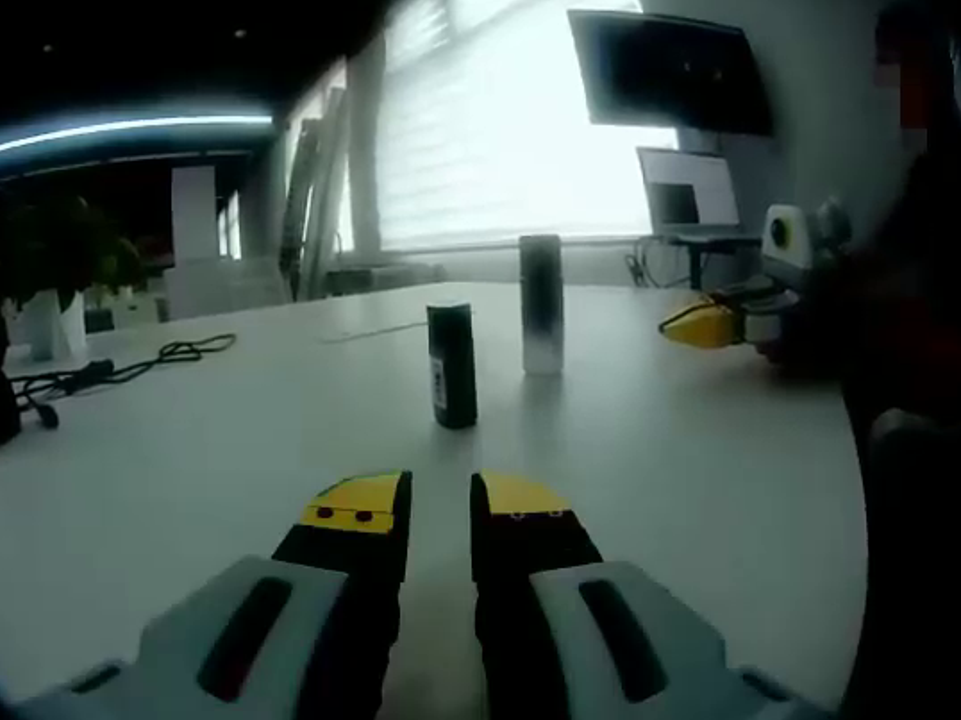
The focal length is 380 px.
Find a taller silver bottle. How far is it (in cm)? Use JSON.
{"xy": [542, 302], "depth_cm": 30.9}
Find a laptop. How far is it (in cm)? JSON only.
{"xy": [692, 193], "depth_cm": 83.4}
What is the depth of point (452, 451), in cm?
20.9
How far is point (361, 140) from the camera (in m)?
2.433
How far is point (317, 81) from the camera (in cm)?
287.7
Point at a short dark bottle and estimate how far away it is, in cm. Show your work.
Pixel: (452, 365)
Endpoints: (431, 368), (474, 366)
Size in the image = √((474 - 431)² + (368 - 366)²) = 43 px
True size ≈ 2.7 cm
Depth = focal length · true size / size in the image = 380 · 2.7 / 43 = 23.9 cm
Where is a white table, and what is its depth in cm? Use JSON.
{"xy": [202, 485], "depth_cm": 16.8}
